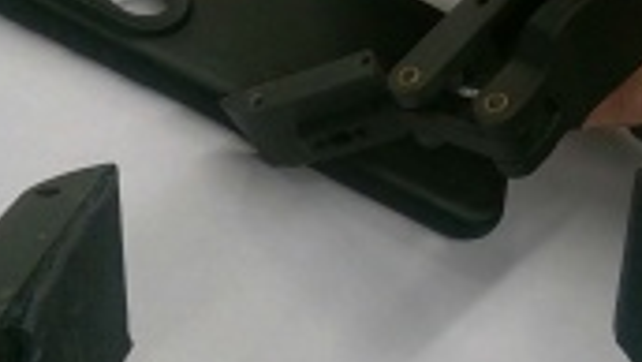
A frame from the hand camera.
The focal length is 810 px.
Q1. Along the viewing direction, how far away is the spot at 475,147, in cm?
A1. ~17.6 centimeters.

Q2. How far is the spot at 558,5 from where the picture was taken, in cm?
A2. ~17.0 centimeters.

Q3. What distance separates the spot at 225,296 from the camera, in cm?
A3. ~18.6 centimeters.

Q4. What's the z-distance of the spot at 472,195 from the camera, in cm?
A4. ~22.1 centimeters.

Q5. What's the camera depth reading for the spot at 341,304, in cm?
A5. ~19.8 centimeters.

